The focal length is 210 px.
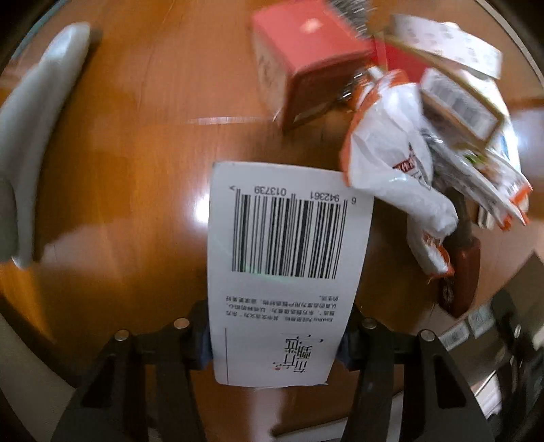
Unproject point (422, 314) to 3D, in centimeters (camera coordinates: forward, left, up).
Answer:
(16.3, -16.0, -9.0)

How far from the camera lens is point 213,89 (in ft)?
0.401

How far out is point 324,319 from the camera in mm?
75

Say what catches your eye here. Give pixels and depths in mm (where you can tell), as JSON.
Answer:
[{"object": "tape roll", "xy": [452, 44]}, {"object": "red box", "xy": [306, 51]}, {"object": "barcode", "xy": [286, 258], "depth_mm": 70}]

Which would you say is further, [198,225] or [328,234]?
[198,225]

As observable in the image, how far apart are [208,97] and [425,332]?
0.607 feet

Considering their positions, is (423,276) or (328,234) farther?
(423,276)

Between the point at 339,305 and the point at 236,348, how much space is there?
0.153 feet

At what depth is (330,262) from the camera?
7.0 cm

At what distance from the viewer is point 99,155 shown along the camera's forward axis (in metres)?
0.127

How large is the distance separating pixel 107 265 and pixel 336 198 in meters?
0.193

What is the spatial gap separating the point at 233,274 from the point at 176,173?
3.86 inches

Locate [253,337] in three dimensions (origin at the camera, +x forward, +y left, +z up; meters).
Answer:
(0.077, 0.007, -0.044)

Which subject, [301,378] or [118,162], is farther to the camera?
[118,162]

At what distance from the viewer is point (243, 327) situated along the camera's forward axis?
0.250 ft

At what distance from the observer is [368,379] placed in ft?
0.149

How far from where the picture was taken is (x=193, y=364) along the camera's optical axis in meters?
0.063

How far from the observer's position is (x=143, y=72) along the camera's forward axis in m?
0.114
